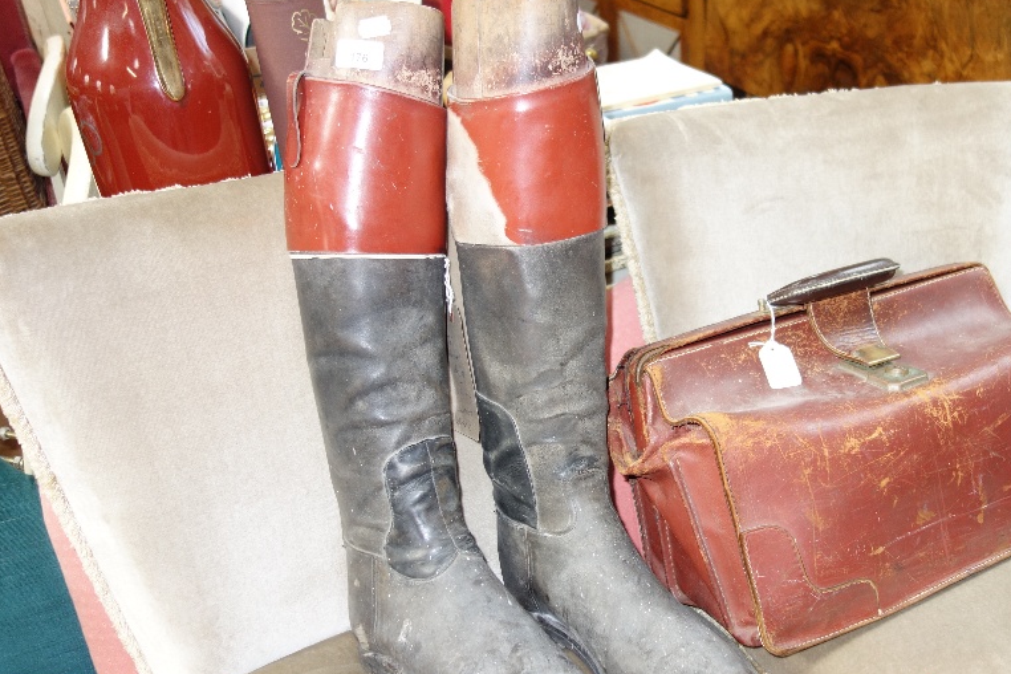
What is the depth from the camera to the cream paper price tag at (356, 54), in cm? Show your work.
Edge pixels: (335, 53), (383, 55)
Physical size parallel to the image plane: about 3.8 cm
Apparent size = sqrt((383 - 335)^2 + (55 - 53)^2) = 48 px
Focal length: about 950 px
Distance from the camera = focal length * physical size / apparent size = 950 * 3.8 / 48 = 75.2 cm
